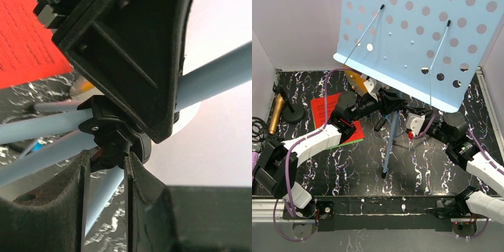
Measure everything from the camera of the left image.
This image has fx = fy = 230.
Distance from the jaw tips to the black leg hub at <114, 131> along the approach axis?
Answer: 0.8 cm.
